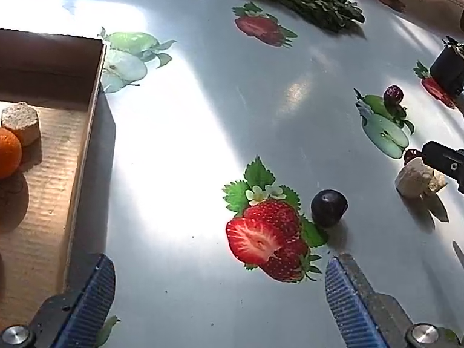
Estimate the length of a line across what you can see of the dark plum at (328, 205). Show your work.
Real size ~ 2.8 cm
Opposite edges: (316, 225), (338, 191)
Apparent size = sqrt((338 - 316)**2 + (225 - 191)**2) = 40 px
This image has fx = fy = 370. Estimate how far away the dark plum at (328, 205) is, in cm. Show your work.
Distance from the camera = focal length * real size / apparent size = 370 * 2.8 / 40 = 25.9 cm
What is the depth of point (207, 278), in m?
0.212
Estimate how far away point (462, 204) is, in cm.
31.6
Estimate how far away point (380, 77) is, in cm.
41.2
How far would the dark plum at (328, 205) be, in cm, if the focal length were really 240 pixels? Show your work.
Distance from the camera = focal length * real size / apparent size = 240 * 2.8 / 40 = 16.8 cm
